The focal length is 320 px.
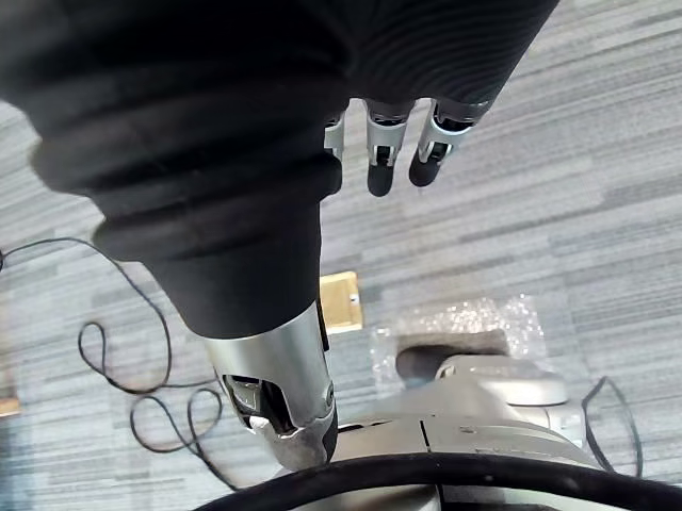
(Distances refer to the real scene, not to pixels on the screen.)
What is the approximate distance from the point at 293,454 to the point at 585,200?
66.8 centimetres

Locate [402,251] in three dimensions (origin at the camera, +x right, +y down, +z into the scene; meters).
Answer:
(0.135, -0.031, 0.628)

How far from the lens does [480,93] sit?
78mm

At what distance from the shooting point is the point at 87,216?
0.87m

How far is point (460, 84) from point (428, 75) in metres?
0.01

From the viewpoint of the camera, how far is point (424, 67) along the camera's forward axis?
0.06 m

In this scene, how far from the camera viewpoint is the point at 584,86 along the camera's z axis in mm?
585

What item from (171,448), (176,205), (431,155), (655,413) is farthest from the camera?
(171,448)

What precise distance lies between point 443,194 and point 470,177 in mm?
58

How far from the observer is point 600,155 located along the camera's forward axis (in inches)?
22.07

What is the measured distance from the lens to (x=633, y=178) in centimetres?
54.2

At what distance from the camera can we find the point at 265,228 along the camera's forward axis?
5.2cm

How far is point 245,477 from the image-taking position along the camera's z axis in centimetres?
63.6

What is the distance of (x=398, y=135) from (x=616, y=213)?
598mm

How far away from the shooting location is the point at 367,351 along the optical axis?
1.995 ft

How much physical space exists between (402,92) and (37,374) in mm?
1113

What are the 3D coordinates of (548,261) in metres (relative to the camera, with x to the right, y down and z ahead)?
(0.375, -0.010, 0.558)

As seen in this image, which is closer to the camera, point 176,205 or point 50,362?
point 176,205

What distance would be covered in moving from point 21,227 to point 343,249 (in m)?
0.99

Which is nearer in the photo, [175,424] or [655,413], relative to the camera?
[655,413]

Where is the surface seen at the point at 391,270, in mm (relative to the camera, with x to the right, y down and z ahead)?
(114, 7, 626)

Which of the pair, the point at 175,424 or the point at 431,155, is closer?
the point at 431,155

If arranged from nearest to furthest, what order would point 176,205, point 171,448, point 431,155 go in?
point 176,205 < point 431,155 < point 171,448
